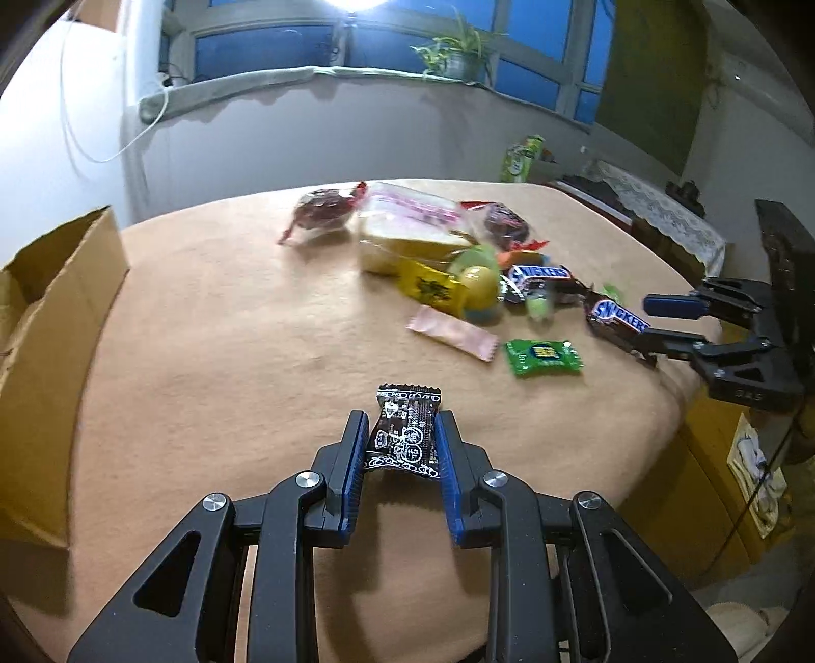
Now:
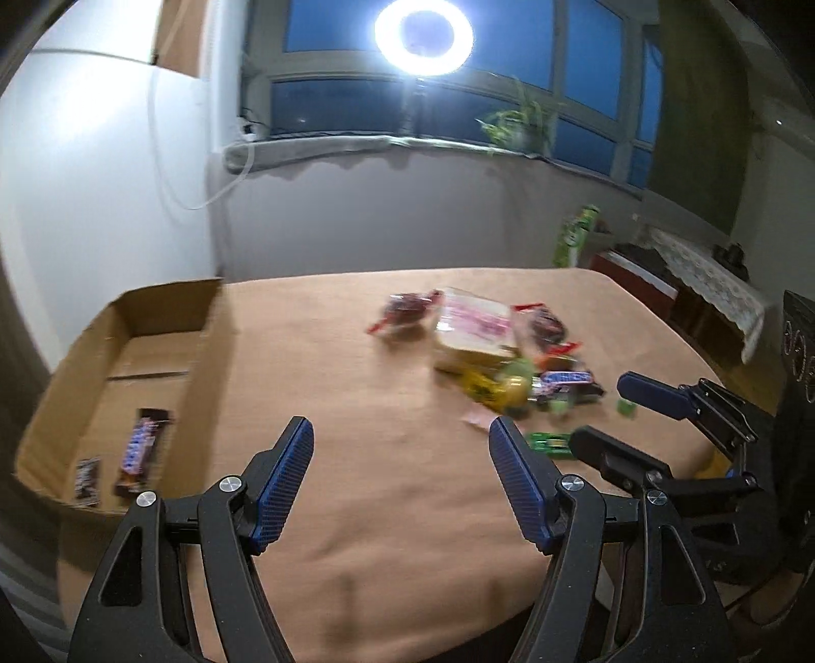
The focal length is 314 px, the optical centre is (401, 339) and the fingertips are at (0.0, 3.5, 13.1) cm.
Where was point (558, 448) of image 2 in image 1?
[547, 359]
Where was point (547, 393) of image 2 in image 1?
[521, 290]
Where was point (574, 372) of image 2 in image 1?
[549, 267]
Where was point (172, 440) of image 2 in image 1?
[6, 394]
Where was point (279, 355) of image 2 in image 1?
[170, 284]
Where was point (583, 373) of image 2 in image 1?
[560, 269]
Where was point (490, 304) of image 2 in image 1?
[431, 198]
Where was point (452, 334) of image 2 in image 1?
[384, 224]
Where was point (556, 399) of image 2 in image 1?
[534, 297]
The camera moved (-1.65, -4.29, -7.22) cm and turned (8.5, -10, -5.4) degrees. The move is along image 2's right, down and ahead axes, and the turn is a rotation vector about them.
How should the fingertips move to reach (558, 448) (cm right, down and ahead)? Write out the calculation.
In image 1: (547, 359)
Lens distortion: too large to triangulate
Depth by eye ≈ 21.5 cm
Right of the camera ≈ 12.4 cm
Down from the camera ≈ 8.6 cm
From the fingertips = (right, down, depth) − fingertips = (12.4, 8.6, 21.5) − (0.0, 3.5, 13.1) = (12.4, 5.1, 8.4) cm
Between the fingers? no
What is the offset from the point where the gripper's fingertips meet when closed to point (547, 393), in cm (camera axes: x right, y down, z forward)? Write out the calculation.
In image 1: (521, 290)
Lens distortion: too large to triangulate
Depth by eye ≈ 25.5 cm
Right of the camera ≈ 13.1 cm
Down from the camera ≈ 4.8 cm
From the fingertips = (right, down, depth) − fingertips = (13.1, 4.8, 25.5) − (0.0, 3.5, 13.1) = (13.1, 1.3, 12.4) cm
Between the fingers? no
